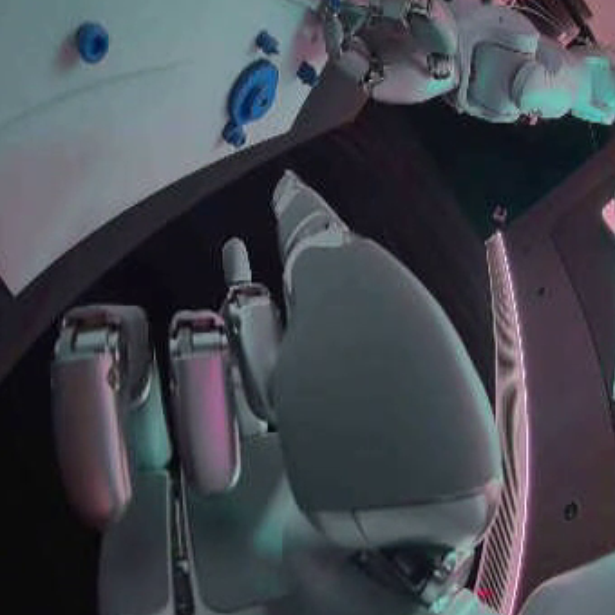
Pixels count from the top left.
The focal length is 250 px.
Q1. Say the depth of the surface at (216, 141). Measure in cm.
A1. Approx. 22.5 centimeters

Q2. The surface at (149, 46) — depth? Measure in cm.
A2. Approx. 8.4 centimeters

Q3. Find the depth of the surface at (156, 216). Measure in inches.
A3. Approx. 9.4 inches

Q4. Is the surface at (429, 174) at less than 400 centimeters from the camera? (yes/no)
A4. Yes

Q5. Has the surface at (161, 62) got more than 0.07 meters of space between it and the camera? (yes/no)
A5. Yes

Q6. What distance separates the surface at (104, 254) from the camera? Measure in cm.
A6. Approx. 19.2 centimeters

